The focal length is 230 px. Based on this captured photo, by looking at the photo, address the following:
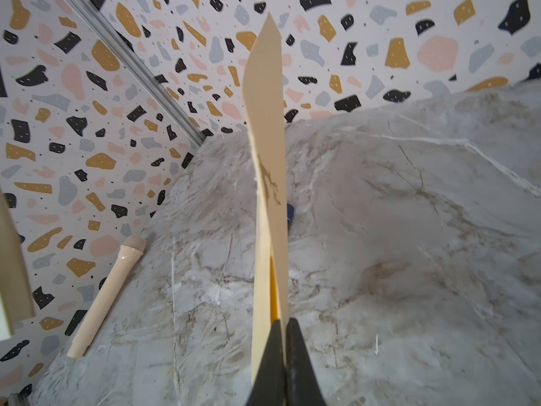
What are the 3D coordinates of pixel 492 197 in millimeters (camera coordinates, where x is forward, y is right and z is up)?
(259, 269, 7)

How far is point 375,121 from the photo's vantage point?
0.430 meters

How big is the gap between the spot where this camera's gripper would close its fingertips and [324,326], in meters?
0.214

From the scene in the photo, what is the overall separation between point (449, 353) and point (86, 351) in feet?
2.017

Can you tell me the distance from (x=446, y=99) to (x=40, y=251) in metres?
0.886

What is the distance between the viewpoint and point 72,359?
0.489 m

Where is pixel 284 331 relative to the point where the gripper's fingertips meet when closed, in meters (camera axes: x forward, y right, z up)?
(-0.010, 0.000, 0.005)

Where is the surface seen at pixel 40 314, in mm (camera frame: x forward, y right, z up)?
(557, -520, -237)

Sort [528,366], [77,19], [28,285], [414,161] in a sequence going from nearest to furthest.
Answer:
[28,285] → [528,366] → [414,161] → [77,19]

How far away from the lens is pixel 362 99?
479mm

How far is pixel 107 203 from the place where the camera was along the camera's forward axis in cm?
64.6

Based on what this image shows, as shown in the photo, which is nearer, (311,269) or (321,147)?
(311,269)

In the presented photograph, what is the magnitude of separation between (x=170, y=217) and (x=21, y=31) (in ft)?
1.551

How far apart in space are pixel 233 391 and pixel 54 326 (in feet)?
1.776

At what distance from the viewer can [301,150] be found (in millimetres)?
494

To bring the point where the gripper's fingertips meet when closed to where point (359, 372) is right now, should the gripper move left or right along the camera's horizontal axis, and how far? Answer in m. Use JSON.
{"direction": "right", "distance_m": 0.089}

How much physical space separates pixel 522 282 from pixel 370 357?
0.163 meters

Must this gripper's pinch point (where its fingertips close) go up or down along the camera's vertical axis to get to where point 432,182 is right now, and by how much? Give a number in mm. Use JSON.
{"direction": "up", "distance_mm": 77}

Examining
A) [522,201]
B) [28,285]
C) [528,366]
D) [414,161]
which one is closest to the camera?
[28,285]

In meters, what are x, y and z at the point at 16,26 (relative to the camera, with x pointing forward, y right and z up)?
(0.513, -0.532, 0.349)

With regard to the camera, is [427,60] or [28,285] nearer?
[28,285]

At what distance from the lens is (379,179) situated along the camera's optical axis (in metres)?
0.352

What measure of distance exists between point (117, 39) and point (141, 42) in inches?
2.69

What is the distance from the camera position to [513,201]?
0.245 metres

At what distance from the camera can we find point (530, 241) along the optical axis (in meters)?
0.219

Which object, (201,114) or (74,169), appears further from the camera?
(201,114)

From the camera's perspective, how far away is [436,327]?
222 mm
